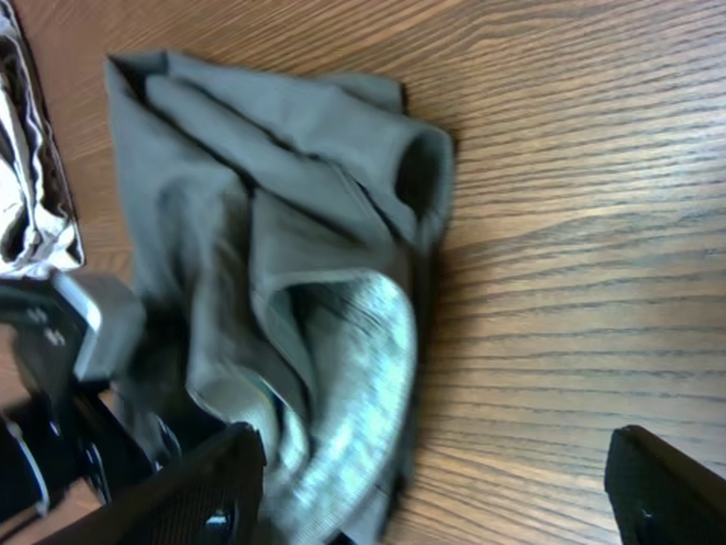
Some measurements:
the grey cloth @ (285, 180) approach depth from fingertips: 186 millimetres
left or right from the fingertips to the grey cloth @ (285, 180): left
